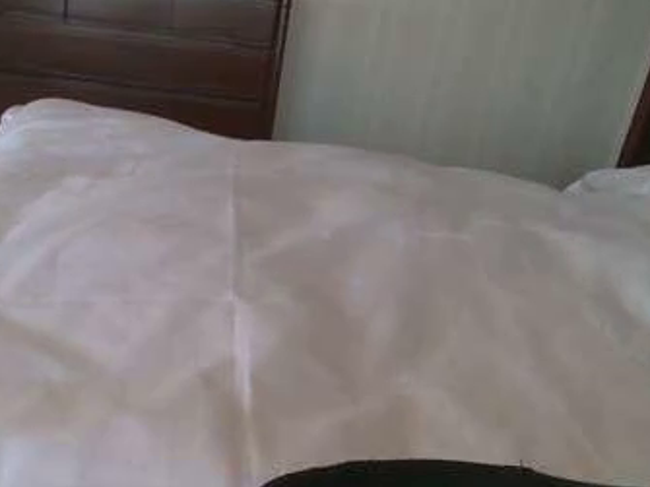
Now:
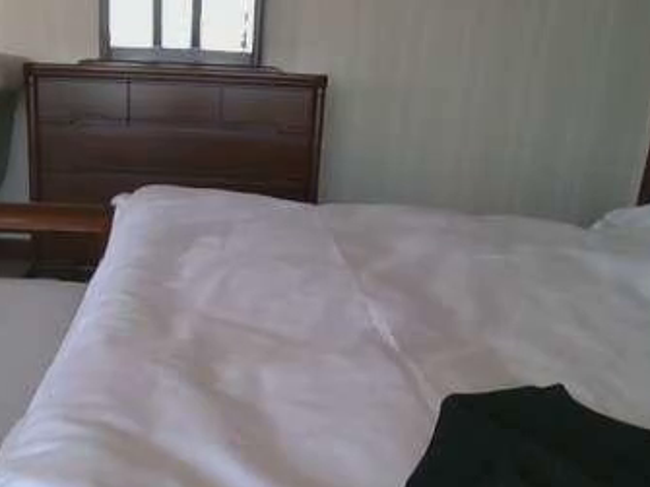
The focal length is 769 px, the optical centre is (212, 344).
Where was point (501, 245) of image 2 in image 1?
[453, 215]
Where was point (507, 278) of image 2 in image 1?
[450, 269]
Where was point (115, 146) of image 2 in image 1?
[48, 46]
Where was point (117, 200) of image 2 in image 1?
[6, 115]
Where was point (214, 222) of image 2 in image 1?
[94, 155]
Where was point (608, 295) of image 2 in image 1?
[579, 306]
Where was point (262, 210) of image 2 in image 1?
[164, 143]
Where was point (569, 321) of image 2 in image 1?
[522, 351]
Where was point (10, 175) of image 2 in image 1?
out of view
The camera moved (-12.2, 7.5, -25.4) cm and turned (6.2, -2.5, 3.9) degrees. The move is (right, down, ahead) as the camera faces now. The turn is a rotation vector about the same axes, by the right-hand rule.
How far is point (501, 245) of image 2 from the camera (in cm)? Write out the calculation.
In image 1: (453, 215)
Lens distortion: small
With the camera's turn undone = (453, 215) rotated by (-6.2, 2.5, -3.9) degrees = (480, 281)
Shift in y = 281 - 245 = 36 px
Pixels from centre = 281 - 344 = -63 px
Depth = (focal length · move down - pixels from centre · move ahead) / shift = (769 · 7.5 - (-63) · (-25.4)) / 36 = (5767.5 - 1600.2) / 36 = 4167.3 / 36 = 115.8 cm
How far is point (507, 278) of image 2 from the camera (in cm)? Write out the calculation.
In image 1: (450, 269)
Lens distortion: small
With the camera's turn undone = (450, 269) rotated by (-6.2, 2.5, -3.9) degrees = (483, 335)
Shift in y = 335 - 278 = 57 px
Pixels from centre = 335 - 344 = -9 px
Depth = (focal length · move down - pixels from centre · move ahead) / shift = (769 · 7.5 - (-9) · (-25.4)) / 57 = (5767.5 - 228.6) / 57 = 5538.9 / 57 = 97.2 cm
